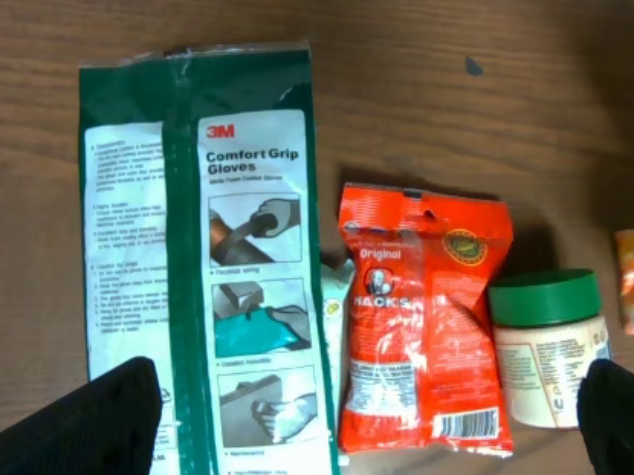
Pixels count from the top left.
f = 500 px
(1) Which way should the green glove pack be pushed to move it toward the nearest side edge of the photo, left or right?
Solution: left
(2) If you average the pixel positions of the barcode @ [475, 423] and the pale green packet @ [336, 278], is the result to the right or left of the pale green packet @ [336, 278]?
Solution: right
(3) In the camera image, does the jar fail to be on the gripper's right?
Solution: no
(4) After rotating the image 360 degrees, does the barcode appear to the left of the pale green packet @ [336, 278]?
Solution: no
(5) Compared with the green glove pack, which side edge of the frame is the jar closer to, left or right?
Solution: right
